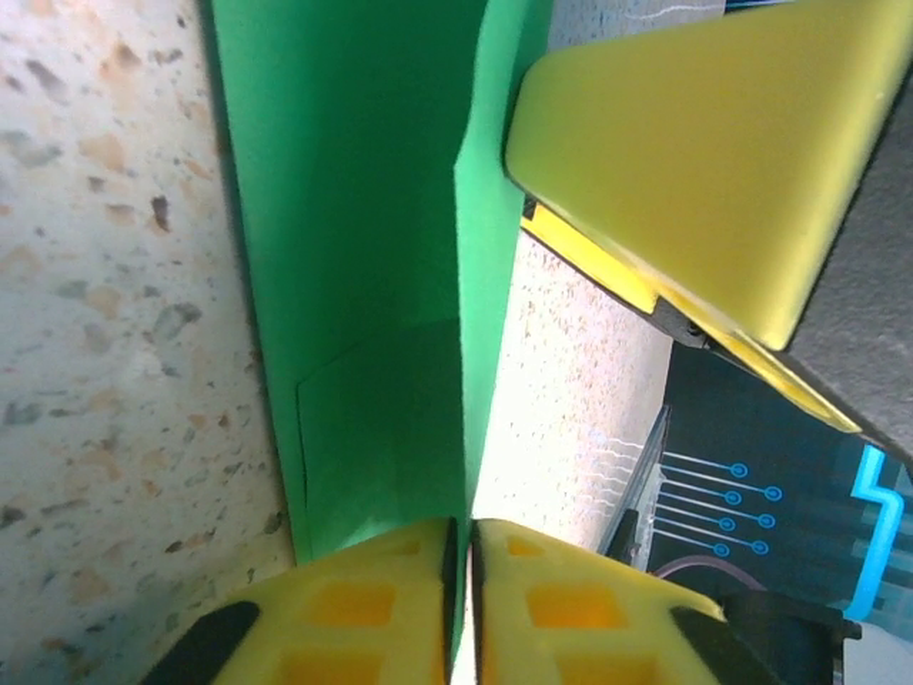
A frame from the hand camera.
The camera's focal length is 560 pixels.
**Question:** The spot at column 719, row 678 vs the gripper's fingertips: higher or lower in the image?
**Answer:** Lower.

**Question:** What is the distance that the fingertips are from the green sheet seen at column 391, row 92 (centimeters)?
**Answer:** About 7.1cm.

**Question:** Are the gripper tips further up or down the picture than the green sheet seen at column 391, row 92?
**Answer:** Down.

